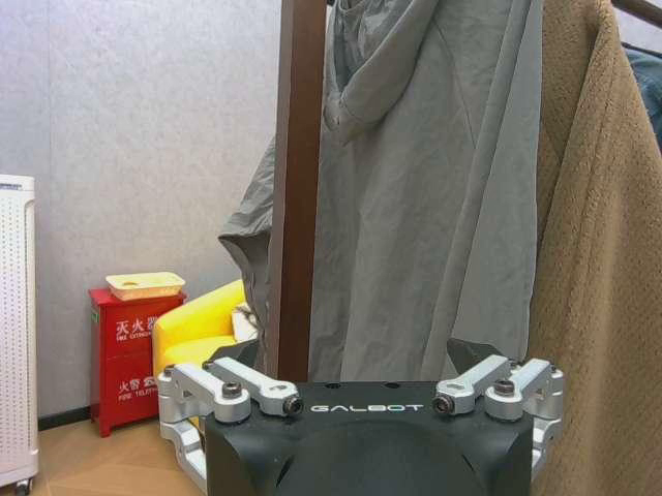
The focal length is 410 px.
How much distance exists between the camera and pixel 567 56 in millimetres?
311

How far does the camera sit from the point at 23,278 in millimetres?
1255

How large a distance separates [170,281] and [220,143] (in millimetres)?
747

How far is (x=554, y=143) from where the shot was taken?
1.064 ft

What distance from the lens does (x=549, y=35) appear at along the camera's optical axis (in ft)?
1.036

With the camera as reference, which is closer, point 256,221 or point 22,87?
point 256,221

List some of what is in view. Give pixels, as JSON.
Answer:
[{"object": "grey hoodie", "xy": [433, 177]}]

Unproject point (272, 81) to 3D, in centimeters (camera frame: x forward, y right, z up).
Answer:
(212.6, -31.4, 90.2)

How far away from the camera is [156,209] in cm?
191.5

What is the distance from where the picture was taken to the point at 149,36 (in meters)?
1.803

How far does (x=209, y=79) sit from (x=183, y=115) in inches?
9.06

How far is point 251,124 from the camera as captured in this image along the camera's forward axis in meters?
2.161

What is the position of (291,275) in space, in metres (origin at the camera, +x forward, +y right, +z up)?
(0.389, -0.039, -0.021)

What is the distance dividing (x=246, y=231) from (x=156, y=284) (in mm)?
1204

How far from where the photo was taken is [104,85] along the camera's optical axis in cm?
171.7

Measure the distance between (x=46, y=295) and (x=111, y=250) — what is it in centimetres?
31.8

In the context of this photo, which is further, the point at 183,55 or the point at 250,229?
the point at 183,55

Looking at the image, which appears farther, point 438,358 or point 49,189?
point 49,189
